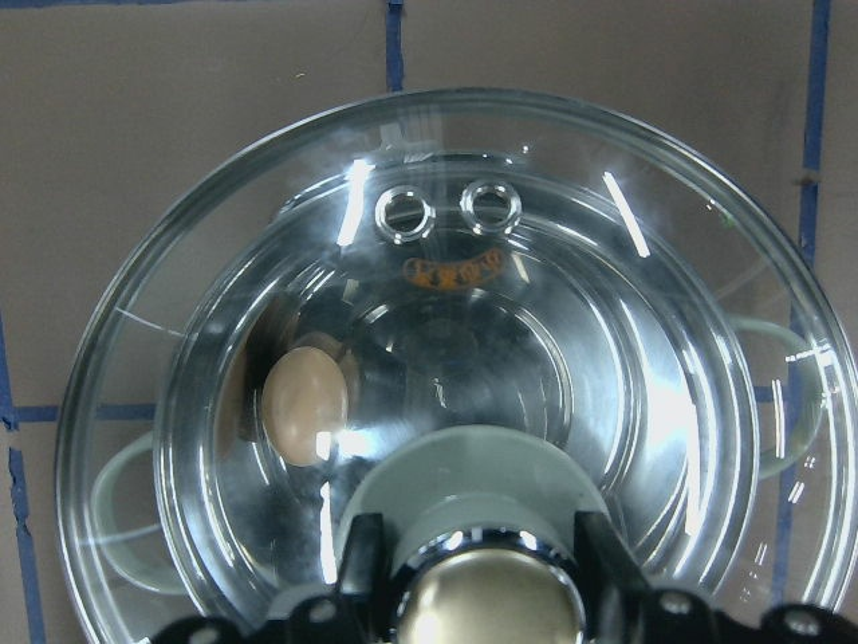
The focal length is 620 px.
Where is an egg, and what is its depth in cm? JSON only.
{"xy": [304, 395], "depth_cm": 25.5}
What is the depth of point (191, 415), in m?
0.226
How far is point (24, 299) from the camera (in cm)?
36.5
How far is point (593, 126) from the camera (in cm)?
19.0
